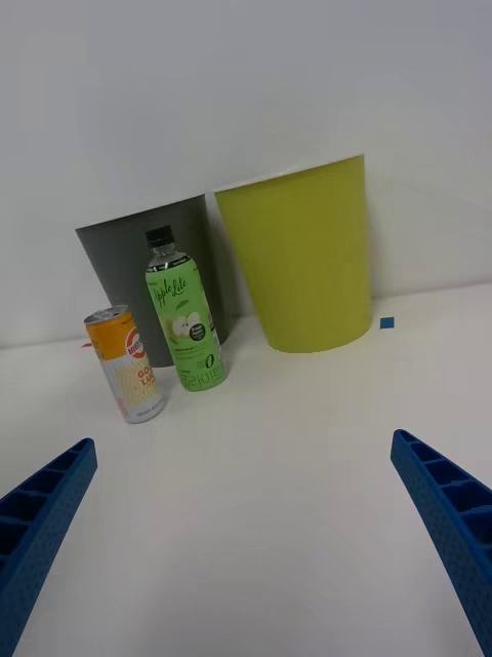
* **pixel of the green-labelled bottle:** (185, 310)
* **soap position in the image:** Not in view
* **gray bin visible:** Y
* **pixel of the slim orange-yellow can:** (125, 361)
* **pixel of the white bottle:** Not in the image
